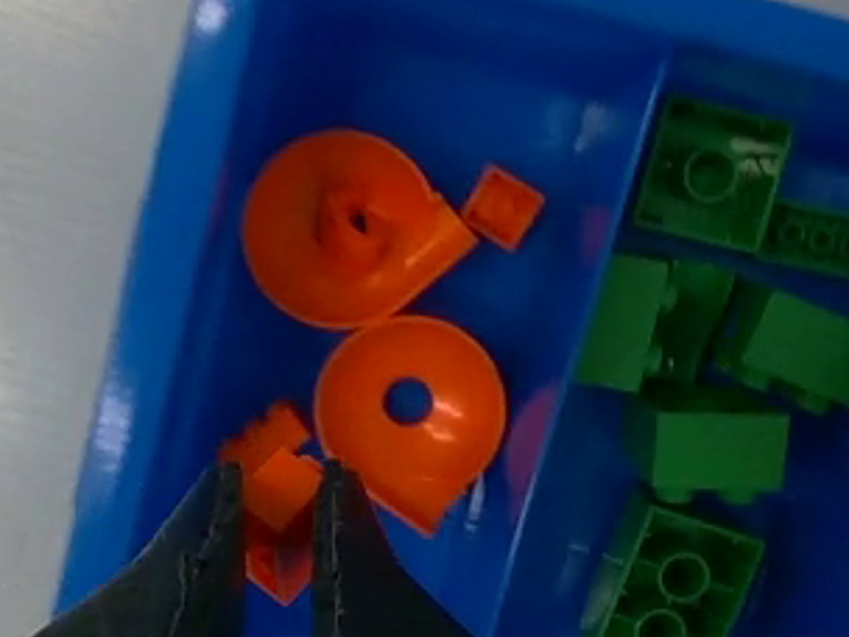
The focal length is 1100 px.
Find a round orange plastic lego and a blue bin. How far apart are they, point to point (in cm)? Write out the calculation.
Round orange plastic lego: at (420, 456), depth ≈ 27.9 cm
Blue bin: at (470, 40), depth ≈ 25.0 cm
Gap in the image plane ≈ 9.8 cm
Depth gap = 27.9 − 25.0 = 2.9 cm
Total distance = √(gap in the image plane² + depth gap²) = √(9.8² + 2.9²) = 10.2 cm
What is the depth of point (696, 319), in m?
0.27
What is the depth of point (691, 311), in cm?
27.0
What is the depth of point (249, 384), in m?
0.29
